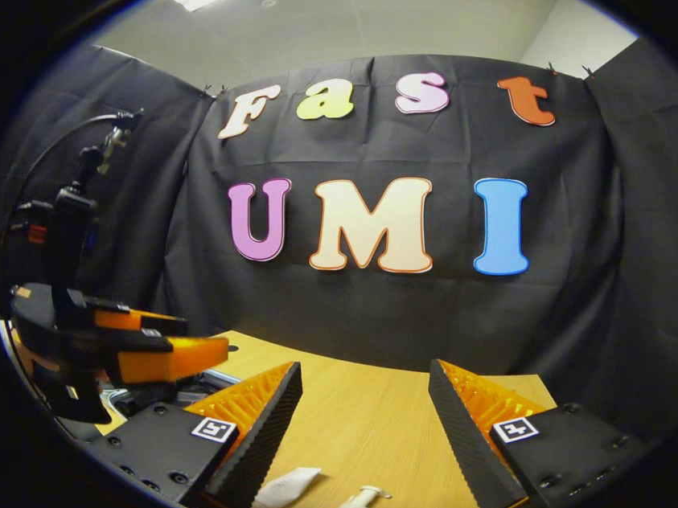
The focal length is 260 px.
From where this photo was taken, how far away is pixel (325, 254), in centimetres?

roughly 82.1 centimetres

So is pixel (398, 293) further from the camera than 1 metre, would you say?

no

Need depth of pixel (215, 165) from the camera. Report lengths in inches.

roughly 40.2 inches

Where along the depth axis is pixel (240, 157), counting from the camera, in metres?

roughly 0.975 metres

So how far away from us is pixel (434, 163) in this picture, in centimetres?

roughly 71.8 centimetres

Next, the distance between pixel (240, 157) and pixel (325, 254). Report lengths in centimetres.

roughly 62.1 centimetres

